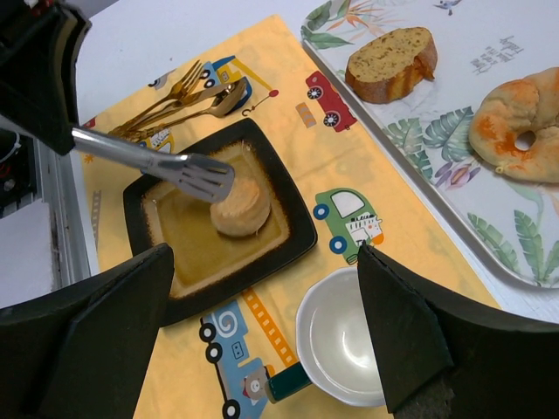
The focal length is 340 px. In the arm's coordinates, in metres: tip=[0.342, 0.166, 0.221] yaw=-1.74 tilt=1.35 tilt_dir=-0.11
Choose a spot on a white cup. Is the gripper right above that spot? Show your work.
White cup: pixel (341, 335)
Where the gripper would land: (303, 298)
Error right in the picture ≈ 0.021 m
Error up in the picture ≈ -0.021 m
Picture right, in the arm's axes = (cos(yaw), sin(yaw)) = (cos(-1.74), sin(-1.74)) = (-0.168, -0.986)
Picture up, in the arm's axes = (-sin(yaw), cos(yaw)) = (0.986, -0.168)
Move = error right * picture right + error up * picture up = 0.021 * (-0.168, -0.986) + (-0.021) * (0.986, -0.168) = (-0.024, -0.017) m
New position = tip + move = (0.342, 0.166) + (-0.024, -0.017) = (0.318, 0.149) m
Distance to move = sqrt((-0.024)^2 + (-0.017)^2) = 0.029 m
Lined up (within 0.02 m)? 0.029 >= 0.02, so no
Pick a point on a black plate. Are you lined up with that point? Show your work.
Black plate: pixel (288, 187)
Where the gripper would land: (303, 298)
Error right in the picture ≈ -0.029 m
Error up in the picture ≈ 0.137 m
Picture right, in the arm's axes = (cos(yaw), sin(yaw)) = (cos(-1.74), sin(-1.74)) = (-0.168, -0.986)
Picture up, in the arm's axes = (-sin(yaw), cos(yaw)) = (0.986, -0.168)
Move = error right * picture right + error up * picture up = -0.029 * (-0.168, -0.986) + 0.137 * (0.986, -0.168) = (0.140, 0.006) m
New position = tip + move = (0.342, 0.166) + (0.140, 0.006) = (0.482, 0.172) m
Distance to move = sqrt(0.140^2 + 0.006^2) = 0.140 m
Lined up (within 0.02 m)? 0.140 >= 0.02, so no
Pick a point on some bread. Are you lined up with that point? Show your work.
Bread: pixel (240, 209)
Where the gripper would land: (303, 298)
Error right in the picture ≈ -0.075 m
Error up in the picture ≈ 0.109 m
Picture right, in the arm's axes = (cos(yaw), sin(yaw)) = (cos(-1.74), sin(-1.74)) = (-0.168, -0.986)
Picture up, in the arm's axes = (-sin(yaw), cos(yaw)) = (0.986, -0.168)
Move = error right * picture right + error up * picture up = -0.075 * (-0.168, -0.986) + 0.109 * (0.986, -0.168) = (0.120, 0.056) m
New position = tip + move = (0.342, 0.166) + (0.120, 0.056) = (0.462, 0.222) m
Distance to move = sqrt(0.120^2 + 0.056^2) = 0.132 m
Lined up (within 0.02 m)? 0.132 >= 0.02, so no
